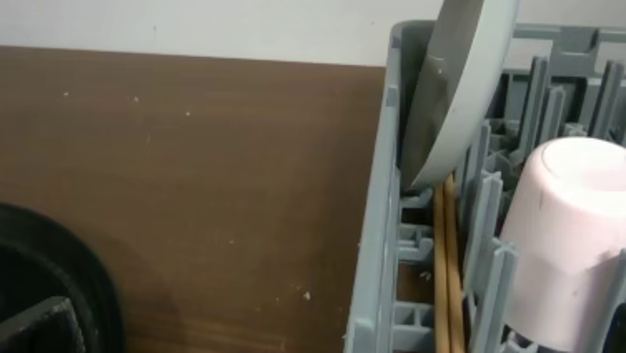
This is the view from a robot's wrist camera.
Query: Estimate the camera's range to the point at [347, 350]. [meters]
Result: The depth is 0.182 m.
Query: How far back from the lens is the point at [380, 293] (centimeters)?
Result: I'd say 20.8 cm.
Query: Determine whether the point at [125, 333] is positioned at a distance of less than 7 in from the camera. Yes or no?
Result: no
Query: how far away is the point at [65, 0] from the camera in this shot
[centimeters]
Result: 64.8 cm, roughly.
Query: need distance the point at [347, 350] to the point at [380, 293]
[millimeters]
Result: That's roughly 32 mm.
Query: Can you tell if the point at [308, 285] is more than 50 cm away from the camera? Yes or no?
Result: no
